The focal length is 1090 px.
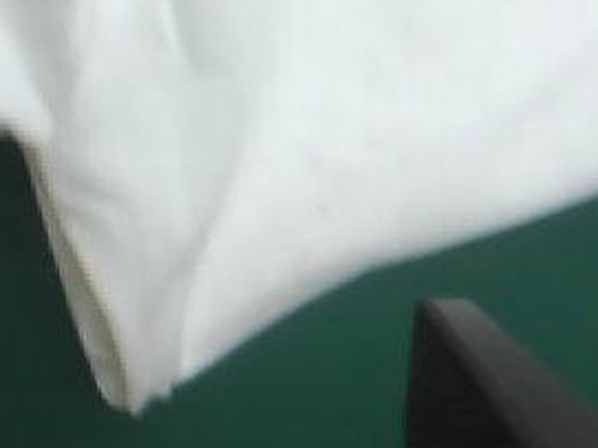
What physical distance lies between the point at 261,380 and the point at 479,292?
0.163ft

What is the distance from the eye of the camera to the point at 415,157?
8.71 inches

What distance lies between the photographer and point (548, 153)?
229mm

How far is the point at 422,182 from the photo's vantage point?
0.738 feet

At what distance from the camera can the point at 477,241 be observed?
234 mm

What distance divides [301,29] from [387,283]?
0.058 m

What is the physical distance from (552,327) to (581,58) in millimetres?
60

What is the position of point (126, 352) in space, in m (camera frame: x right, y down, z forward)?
(-0.034, 0.025, 0.217)

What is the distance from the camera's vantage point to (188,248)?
21.7cm

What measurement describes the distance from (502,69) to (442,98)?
13 millimetres

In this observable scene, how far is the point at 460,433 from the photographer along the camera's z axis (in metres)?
0.106

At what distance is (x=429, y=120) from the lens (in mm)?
219

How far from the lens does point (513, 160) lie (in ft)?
0.746

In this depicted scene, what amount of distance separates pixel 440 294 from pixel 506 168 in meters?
0.030

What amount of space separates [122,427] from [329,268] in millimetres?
53

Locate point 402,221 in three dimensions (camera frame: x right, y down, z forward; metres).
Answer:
(0.021, -0.001, 0.227)

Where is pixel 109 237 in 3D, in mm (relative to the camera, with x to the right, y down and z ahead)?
(-37, 3, 212)

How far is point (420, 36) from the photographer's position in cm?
21.5
